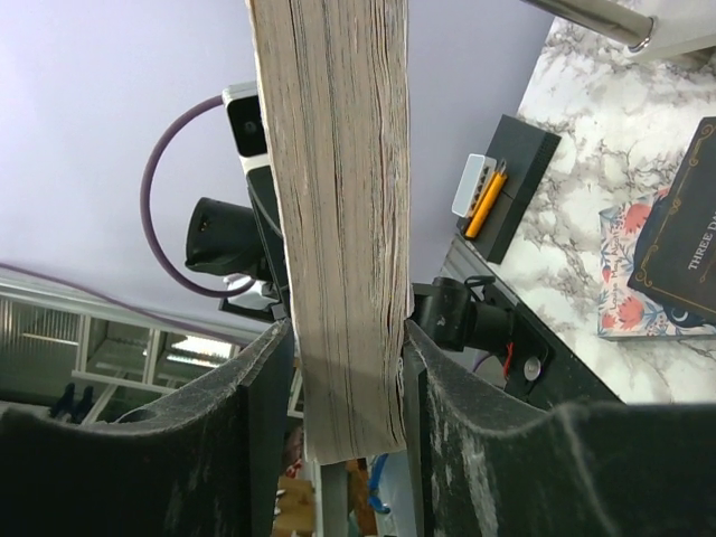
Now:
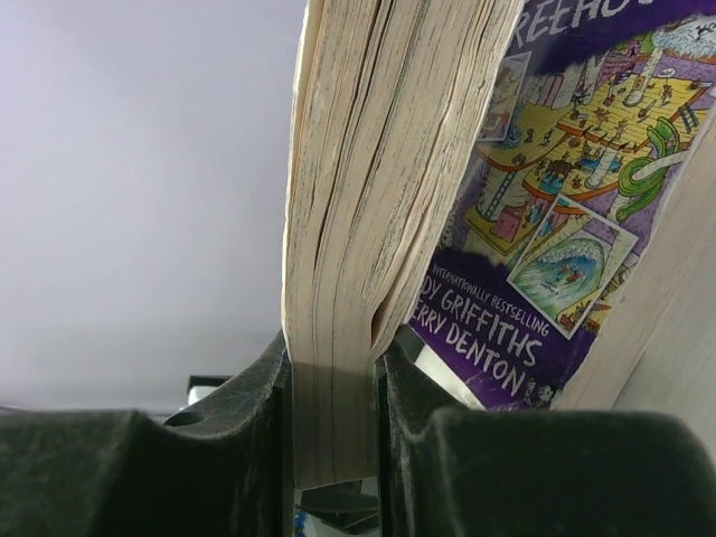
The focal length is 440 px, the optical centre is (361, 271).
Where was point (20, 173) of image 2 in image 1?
[114, 56]
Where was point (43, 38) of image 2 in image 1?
out of view
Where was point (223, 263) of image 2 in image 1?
hidden
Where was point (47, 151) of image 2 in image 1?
[136, 33]
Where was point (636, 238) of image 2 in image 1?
out of view
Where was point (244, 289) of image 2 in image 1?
hidden
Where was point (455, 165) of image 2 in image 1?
moved
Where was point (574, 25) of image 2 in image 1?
out of view
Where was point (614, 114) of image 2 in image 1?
out of view
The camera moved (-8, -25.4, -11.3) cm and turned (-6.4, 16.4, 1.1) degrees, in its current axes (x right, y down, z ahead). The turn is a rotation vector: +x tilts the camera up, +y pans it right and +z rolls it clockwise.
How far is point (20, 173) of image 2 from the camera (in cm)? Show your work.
Same point in image 1: (114, 56)
Lens distortion: small
With the camera's turn undone = (114, 56) rotated by (6.4, -16.4, -1.1) degrees = (-128, -70)
Parallax in y = -70 - 173 = -243 px
Pixels from centre = -70 - 271 = -341 px
Depth = (focal length × move down - pixels from centre × move ahead) / parallax = (440 × (-25.4) - (-341) × (-11.3)) / (-243) = (-11176 - 3853.3) / (-243) = -15029.3 / (-243) = 61.8 cm
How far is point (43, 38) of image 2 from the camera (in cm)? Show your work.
Same point in image 1: out of view, so can't triangulate
Depth by eye ≈ 55.2 cm
